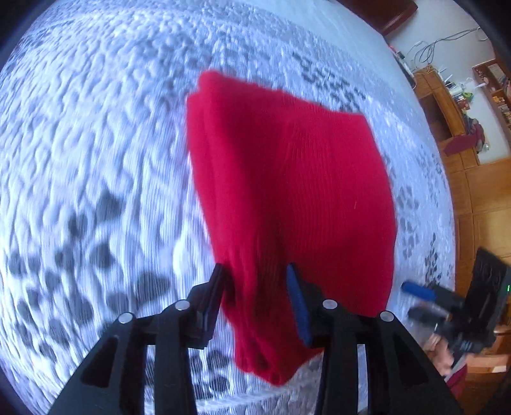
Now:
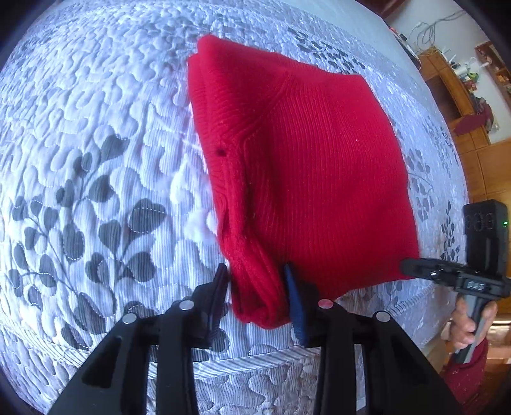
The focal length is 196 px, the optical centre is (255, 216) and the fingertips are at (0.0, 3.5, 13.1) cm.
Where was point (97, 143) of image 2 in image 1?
[91, 200]
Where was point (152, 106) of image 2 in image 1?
[148, 158]
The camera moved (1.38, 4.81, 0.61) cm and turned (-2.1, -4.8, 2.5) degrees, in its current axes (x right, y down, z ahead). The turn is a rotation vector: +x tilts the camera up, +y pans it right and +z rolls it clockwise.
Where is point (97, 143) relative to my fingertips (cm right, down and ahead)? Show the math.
Same point in image 1: (91, 200)
Lens distortion: too large to triangulate
Estimated depth ≈ 11.1 cm
Right of the camera ≈ -12.7 cm
Down from the camera ≈ -5.9 cm
Offset = (right, down, depth) - fingertips = (-12.7, -5.9, 11.1) - (0.0, 3.5, 13.1) = (-12.7, -9.4, -2.0) cm
Is that point where the fingertips would close? no
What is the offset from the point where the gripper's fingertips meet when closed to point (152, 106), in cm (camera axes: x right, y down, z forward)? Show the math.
Same point in image 1: (148, 158)
Lens distortion: too large to triangulate
Estimated depth ≈ 13.4 cm
Right of the camera ≈ -8.9 cm
Down from the camera ≈ -9.7 cm
Offset = (right, down, depth) - fingertips = (-8.9, -9.7, 13.4) - (0.0, 3.5, 13.1) = (-8.9, -13.2, 0.3) cm
Is that point where the fingertips would close? no
